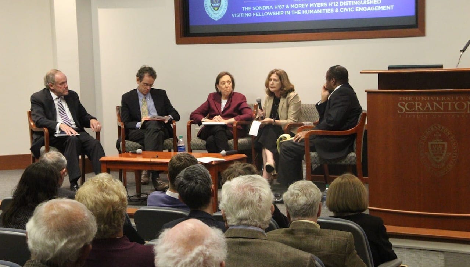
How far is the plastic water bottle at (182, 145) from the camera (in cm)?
574.6
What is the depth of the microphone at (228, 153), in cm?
524.2
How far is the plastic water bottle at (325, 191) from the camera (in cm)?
528.9
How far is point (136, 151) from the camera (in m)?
5.469
